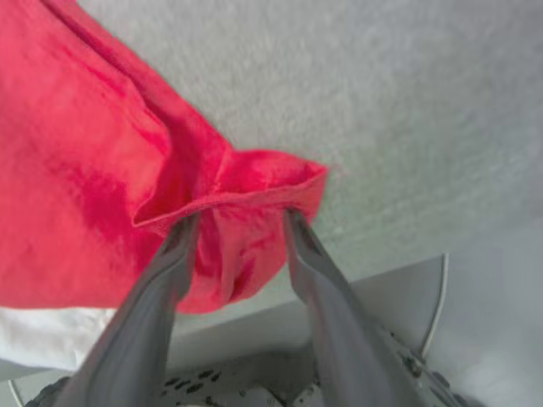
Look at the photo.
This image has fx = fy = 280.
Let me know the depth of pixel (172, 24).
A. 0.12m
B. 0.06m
A
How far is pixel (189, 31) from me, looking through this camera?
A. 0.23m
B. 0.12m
B
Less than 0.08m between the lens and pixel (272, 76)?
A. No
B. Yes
A
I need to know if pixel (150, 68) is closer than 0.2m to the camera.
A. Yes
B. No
A
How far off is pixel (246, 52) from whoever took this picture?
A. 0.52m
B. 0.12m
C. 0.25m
B
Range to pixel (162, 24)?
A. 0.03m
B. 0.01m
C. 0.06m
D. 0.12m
D
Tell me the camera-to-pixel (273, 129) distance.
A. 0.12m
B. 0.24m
A
